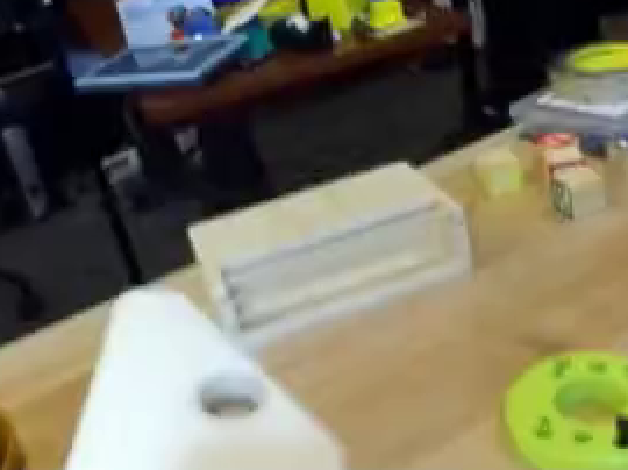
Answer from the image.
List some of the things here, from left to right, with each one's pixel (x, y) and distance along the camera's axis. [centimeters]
1. wooden box: [373, 238], 61.1 cm
2. wooden block: [498, 171], 71.3 cm
3. wooden block: [577, 191], 65.0 cm

